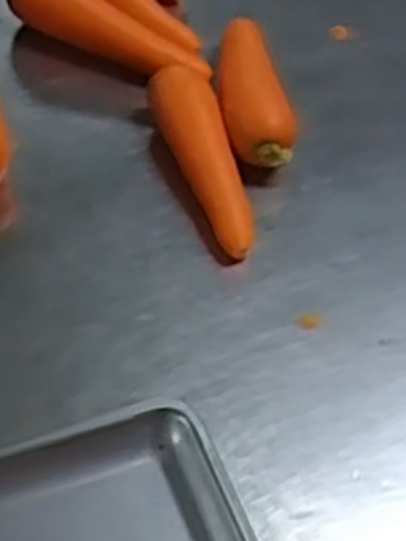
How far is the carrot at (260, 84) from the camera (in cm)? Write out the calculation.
Edges: (231, 19), (281, 166)
Actual size ~ 11.0 cm
Size in pixels = sqrt((281 - 231)**2 + (166 - 19)**2) = 155 px
Focal length ~ 1000 px
Distance from the camera = focal length * actual size / size in pixels = 1000 * 11.0 / 155 = 71.0 cm
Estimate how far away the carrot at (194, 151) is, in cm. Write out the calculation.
Edges: (171, 65), (236, 261)
Actual size ~ 13.8 cm
Size in pixels = sqrt((236 - 171)**2 + (261 - 65)**2) = 206 px
Distance from the camera = focal length * actual size / size in pixels = 1000 * 13.8 / 206 = 67.0 cm
